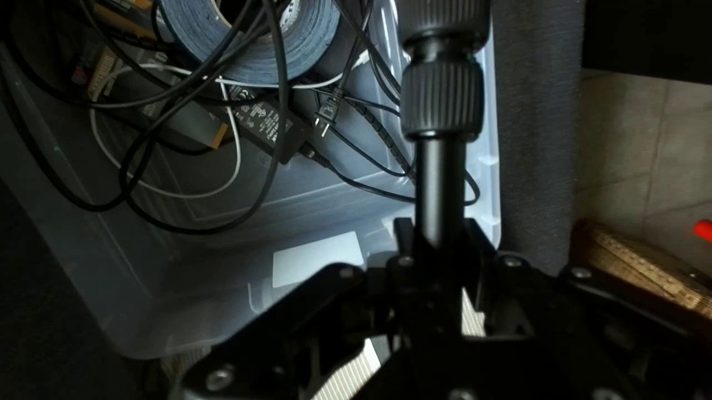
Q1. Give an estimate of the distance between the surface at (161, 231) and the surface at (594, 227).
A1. It comes to 1.012 m.

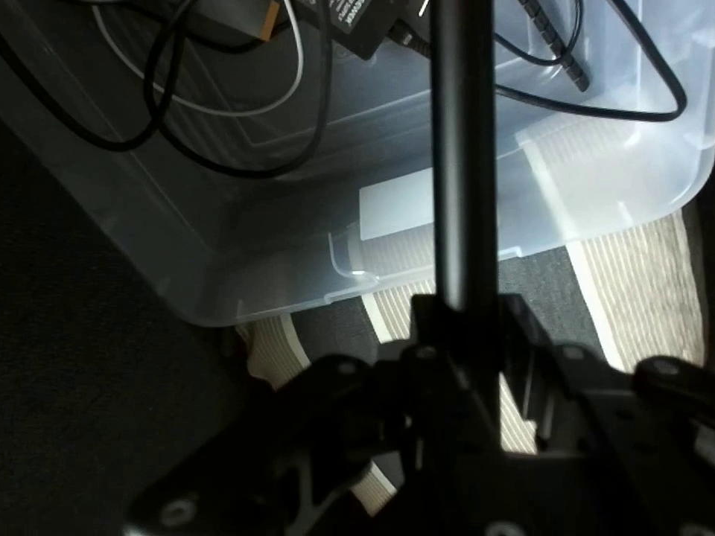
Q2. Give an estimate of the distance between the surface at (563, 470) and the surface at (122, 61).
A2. It comes to 0.419 m.

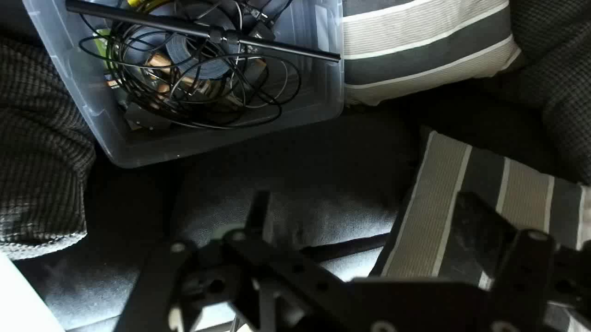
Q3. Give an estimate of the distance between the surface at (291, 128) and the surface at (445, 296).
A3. It comes to 0.722 m.

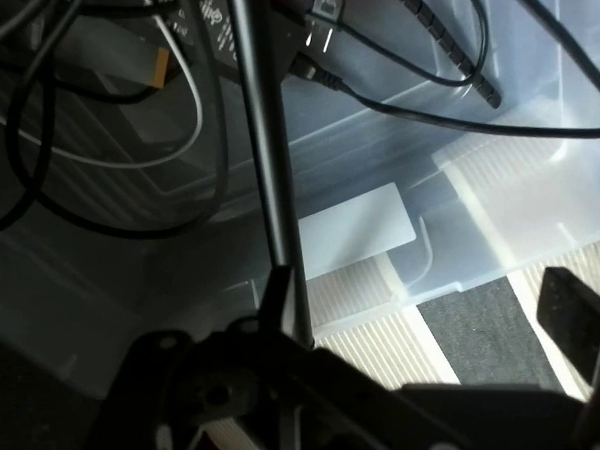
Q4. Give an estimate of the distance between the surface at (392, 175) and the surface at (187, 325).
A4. It comes to 0.187 m.

